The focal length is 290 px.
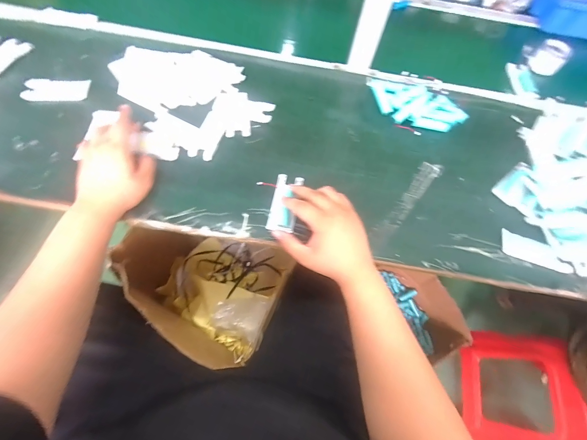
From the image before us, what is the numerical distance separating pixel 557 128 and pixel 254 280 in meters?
0.730

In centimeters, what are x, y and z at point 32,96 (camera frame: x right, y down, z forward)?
(-47.4, -22.4, 51.8)

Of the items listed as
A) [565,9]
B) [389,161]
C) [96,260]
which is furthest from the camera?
[565,9]

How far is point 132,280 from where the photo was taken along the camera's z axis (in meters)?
0.788

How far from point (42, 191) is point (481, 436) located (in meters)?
1.233

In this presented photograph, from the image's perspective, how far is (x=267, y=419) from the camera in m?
0.354

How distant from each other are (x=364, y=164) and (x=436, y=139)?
0.164 metres

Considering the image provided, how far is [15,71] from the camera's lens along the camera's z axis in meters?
0.534

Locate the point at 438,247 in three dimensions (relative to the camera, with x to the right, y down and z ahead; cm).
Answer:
(23.4, 4.5, 46.1)

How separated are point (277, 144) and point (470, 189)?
360 millimetres

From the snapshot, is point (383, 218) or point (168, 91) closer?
point (383, 218)

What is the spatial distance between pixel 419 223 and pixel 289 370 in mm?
350

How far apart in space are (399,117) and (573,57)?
29.48 inches

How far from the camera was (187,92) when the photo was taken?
1.773 ft

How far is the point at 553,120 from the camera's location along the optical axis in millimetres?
561

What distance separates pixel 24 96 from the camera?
50.9 cm

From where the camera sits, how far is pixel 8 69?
53.2 cm

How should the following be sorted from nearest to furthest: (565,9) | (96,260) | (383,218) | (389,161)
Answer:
(96,260) < (383,218) < (389,161) < (565,9)

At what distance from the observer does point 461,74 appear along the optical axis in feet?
3.085

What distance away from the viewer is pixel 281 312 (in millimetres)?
587

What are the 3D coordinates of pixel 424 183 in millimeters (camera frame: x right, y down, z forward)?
(236, -66, 514)

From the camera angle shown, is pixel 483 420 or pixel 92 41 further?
pixel 483 420
